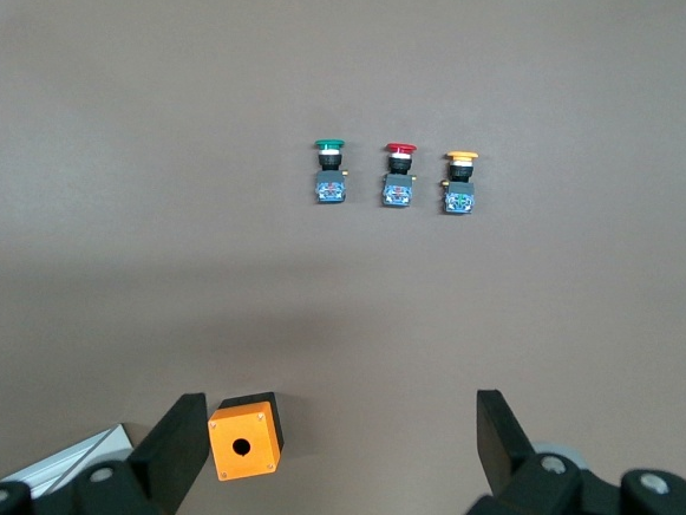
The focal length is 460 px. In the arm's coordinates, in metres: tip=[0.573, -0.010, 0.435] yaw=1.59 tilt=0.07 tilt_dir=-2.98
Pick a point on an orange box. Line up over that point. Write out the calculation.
Orange box: pixel (245, 427)
Going straight down, the gripper lands at: (364, 261)
Error right in the picture ≈ -0.147 m
Error up in the picture ≈ -0.192 m
Picture right, in the arm's axes = (cos(yaw), sin(yaw)) = (cos(1.59), sin(1.59)) = (-0.019, 1.000)
Picture up, in the arm's axes = (-sin(yaw), cos(yaw)) = (-1.000, -0.019)
Move = error right · picture right + error up · picture up = -0.147 · (-0.019, 1.000) + (-0.192) · (-1.000, -0.019) = (0.195, -0.143) m
Goal = tip + move = (0.573, -0.010) + (0.195, -0.143) = (0.768, -0.153) m
Distance to move = √(0.195² + (-0.143)²) = 0.242 m
Lined up before the move (within 0.02 m)? 0.242 ≥ 0.02, so no
